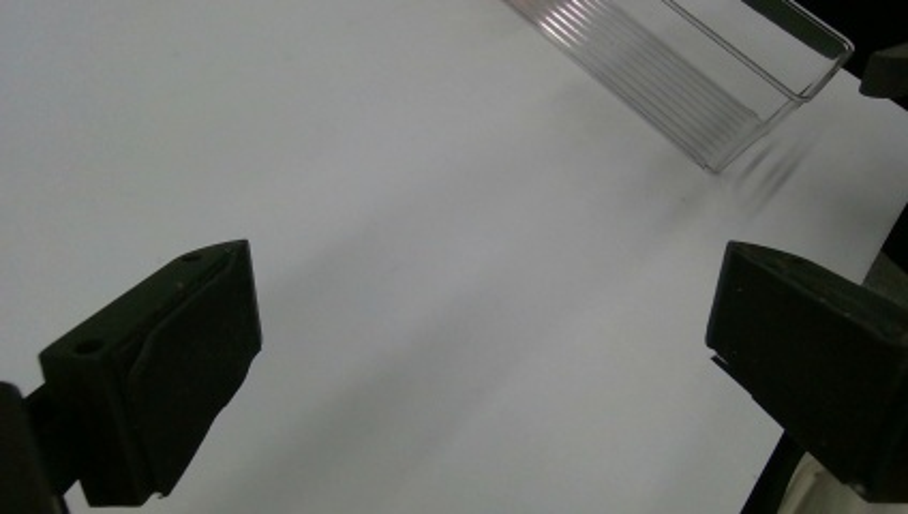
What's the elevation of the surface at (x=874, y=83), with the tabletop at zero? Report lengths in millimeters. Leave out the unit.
124
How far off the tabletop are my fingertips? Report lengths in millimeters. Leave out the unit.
123
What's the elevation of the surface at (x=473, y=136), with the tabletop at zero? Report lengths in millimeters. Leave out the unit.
0
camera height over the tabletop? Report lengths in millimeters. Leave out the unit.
218
